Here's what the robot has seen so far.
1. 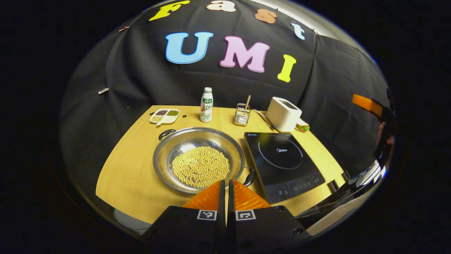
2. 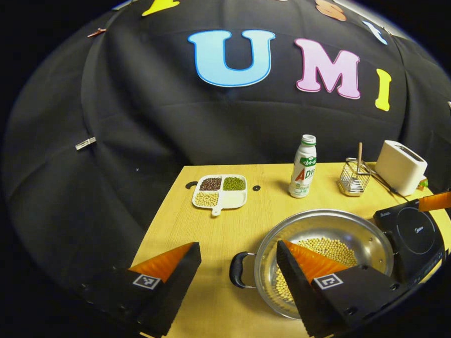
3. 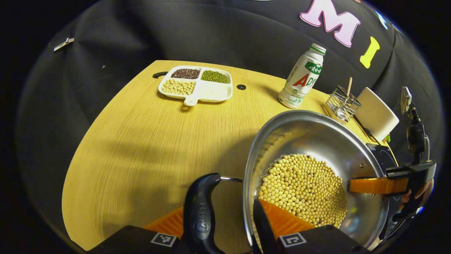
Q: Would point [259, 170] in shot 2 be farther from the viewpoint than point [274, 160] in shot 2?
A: no
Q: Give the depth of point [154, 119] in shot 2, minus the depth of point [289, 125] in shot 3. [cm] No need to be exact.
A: 44
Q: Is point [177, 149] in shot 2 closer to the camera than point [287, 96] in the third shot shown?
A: no
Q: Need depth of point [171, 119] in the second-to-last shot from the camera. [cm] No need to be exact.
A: 62
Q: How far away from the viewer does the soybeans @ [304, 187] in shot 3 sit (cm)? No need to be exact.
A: 17
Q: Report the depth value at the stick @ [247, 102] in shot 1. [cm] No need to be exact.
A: 65
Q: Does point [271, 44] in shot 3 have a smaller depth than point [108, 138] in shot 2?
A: yes
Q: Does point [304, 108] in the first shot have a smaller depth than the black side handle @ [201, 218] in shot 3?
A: no
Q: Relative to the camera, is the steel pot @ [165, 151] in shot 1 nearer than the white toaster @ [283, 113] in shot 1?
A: yes
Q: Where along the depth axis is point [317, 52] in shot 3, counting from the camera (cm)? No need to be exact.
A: 24
